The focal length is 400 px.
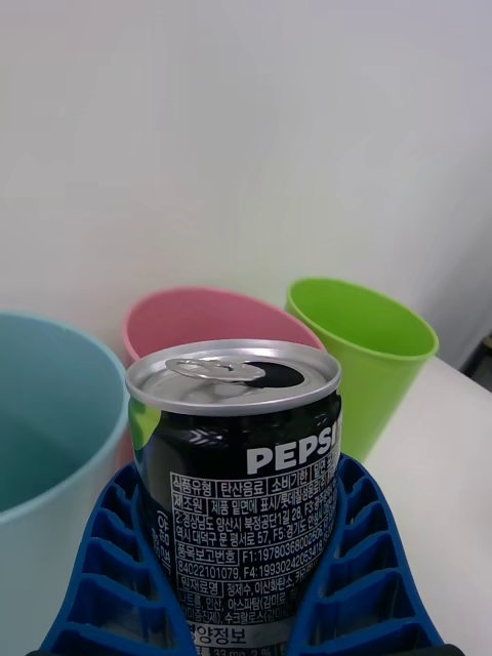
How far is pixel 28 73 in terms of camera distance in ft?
0.975

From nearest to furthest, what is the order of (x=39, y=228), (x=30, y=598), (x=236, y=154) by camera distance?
(x=30, y=598)
(x=39, y=228)
(x=236, y=154)

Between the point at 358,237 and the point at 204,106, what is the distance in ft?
1.030

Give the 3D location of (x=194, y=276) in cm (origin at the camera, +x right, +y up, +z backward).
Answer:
(-5.6, 6.0, -45.2)

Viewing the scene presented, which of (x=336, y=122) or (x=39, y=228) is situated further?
(x=336, y=122)

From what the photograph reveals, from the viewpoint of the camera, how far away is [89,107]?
12.99 inches

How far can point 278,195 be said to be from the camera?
0.473 m

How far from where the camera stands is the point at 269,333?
1.252 ft

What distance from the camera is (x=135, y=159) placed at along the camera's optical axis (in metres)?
0.366

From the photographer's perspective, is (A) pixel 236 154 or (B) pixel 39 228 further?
(A) pixel 236 154

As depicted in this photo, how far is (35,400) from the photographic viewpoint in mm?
293

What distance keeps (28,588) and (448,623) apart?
1.318ft

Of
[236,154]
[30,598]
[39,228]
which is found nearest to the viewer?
[30,598]

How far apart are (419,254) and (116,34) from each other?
0.613 m

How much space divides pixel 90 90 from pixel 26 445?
28.9 centimetres

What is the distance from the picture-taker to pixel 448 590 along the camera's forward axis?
427 millimetres

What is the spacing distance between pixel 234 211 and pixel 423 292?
54.7cm

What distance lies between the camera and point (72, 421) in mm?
295

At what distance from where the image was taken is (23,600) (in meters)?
0.201

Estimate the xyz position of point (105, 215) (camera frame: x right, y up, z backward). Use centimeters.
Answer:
(-12.9, 10.5, -37.0)

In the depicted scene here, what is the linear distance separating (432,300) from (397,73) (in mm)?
511

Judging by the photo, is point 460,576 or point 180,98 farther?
point 460,576

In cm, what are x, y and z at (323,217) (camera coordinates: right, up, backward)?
(10.5, 15.0, -53.8)
